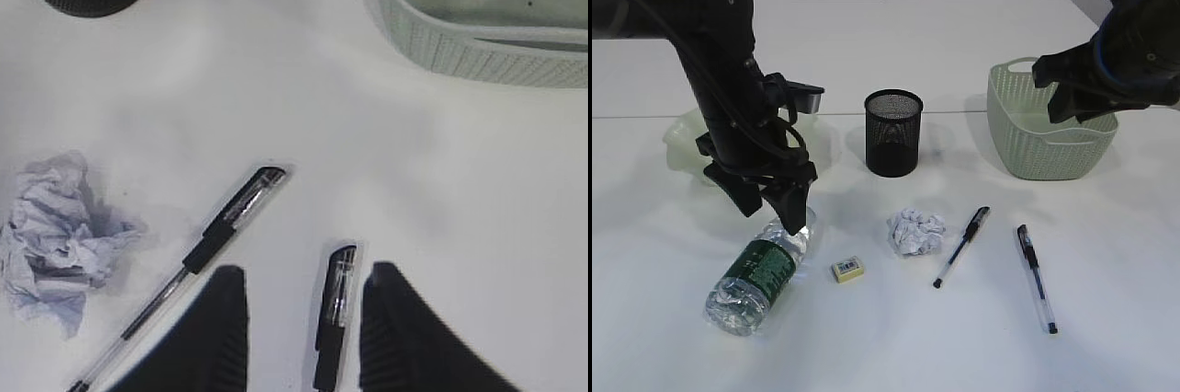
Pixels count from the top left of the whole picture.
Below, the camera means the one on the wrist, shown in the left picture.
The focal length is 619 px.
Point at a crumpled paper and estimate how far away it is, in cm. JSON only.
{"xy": [55, 233], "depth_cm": 29.0}
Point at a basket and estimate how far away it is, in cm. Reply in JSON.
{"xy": [530, 49], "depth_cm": 24.4}
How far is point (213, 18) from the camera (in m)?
0.343
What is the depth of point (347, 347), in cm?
30.1
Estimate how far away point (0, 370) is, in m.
0.312
